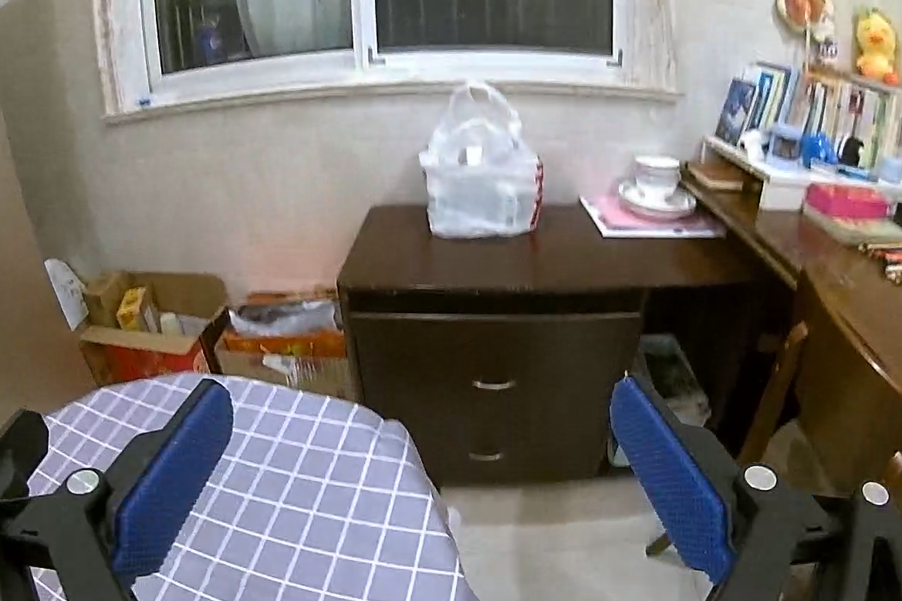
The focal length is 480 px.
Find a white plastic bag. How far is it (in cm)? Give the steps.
Pixel: (486, 180)
Opposite edges: (420, 161), (538, 158)
Size in pixels = √((538 − 420)² + (161 − 158)²) = 118 px
True size ≈ 24.1 cm
Distance from the camera = focal length × true size / size in pixels = 480 × 24.1 / 118 = 98.0 cm
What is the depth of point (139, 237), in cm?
133.9
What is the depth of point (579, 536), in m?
0.949
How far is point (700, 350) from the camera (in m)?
1.079
